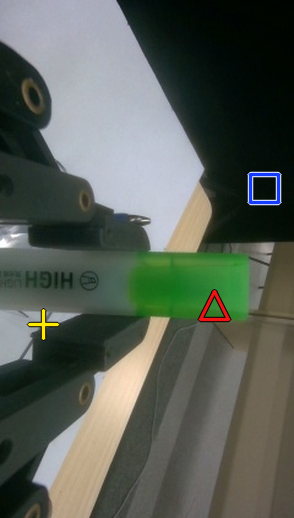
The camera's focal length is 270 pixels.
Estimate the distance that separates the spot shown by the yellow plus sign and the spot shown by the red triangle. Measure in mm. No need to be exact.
around 228 mm

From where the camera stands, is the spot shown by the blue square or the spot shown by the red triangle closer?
the spot shown by the red triangle

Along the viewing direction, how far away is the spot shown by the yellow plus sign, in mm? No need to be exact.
around 261 mm

